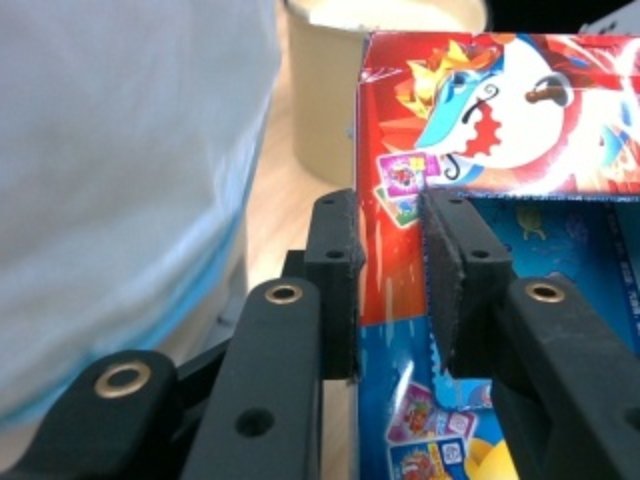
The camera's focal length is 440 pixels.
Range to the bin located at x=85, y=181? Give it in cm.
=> About 7.6 cm.
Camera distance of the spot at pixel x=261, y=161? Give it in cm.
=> About 36.7 cm from the camera.
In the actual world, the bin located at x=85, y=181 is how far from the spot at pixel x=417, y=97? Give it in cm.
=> About 7.4 cm.
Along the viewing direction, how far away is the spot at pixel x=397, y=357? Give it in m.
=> The depth is 0.085 m.
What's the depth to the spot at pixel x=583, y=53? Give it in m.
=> 0.108 m.
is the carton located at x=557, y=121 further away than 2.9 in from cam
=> Yes.
